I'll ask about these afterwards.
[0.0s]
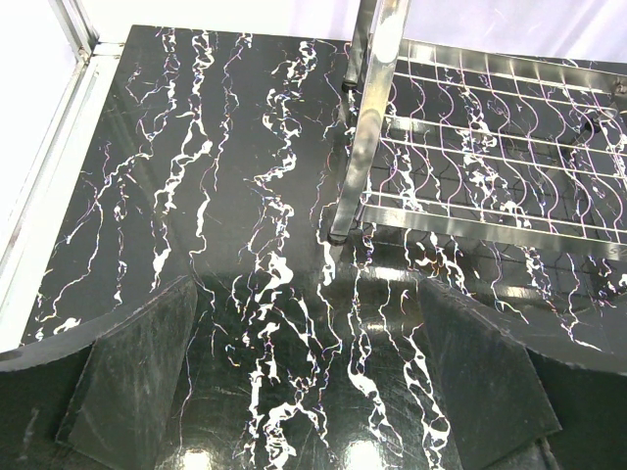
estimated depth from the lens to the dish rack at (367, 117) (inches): 11.7
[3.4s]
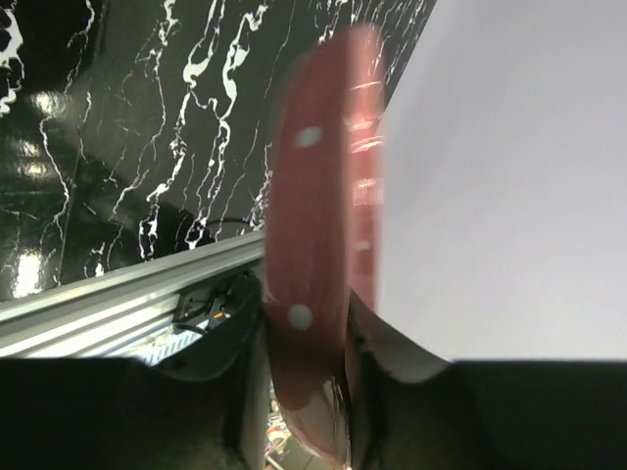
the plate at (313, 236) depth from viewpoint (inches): 3.9
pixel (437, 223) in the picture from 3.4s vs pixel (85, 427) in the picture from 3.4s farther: pixel (437, 223) in the picture from 3.4s
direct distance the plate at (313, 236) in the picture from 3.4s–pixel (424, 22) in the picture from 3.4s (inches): 24.6
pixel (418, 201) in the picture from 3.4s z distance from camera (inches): 27.2
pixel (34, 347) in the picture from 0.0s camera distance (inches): 3.1
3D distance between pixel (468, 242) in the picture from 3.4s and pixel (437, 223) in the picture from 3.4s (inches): 2.4
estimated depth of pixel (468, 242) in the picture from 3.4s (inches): 26.2
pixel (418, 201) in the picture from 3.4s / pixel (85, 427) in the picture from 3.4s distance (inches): 27.4
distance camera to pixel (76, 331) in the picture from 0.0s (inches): 3.5
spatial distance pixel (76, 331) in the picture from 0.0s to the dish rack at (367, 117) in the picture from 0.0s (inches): 10.1
